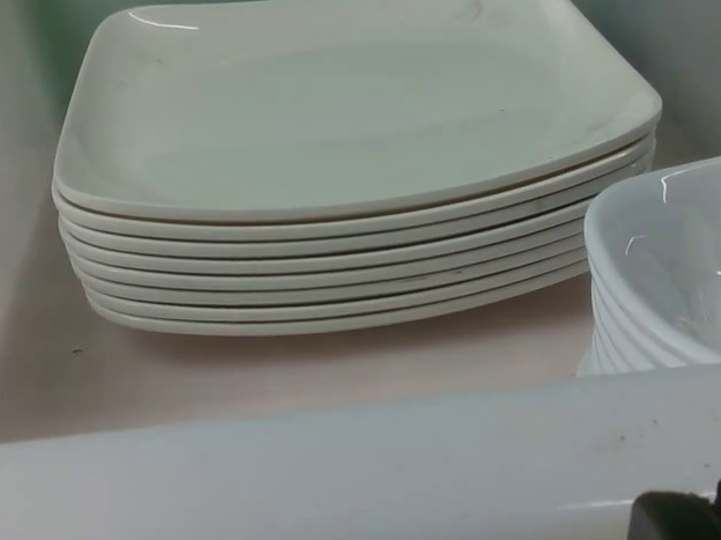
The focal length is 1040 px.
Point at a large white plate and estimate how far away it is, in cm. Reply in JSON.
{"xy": [407, 94], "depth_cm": 47.9}
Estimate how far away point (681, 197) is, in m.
0.285
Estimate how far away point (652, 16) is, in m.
0.552
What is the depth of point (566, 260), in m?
0.376
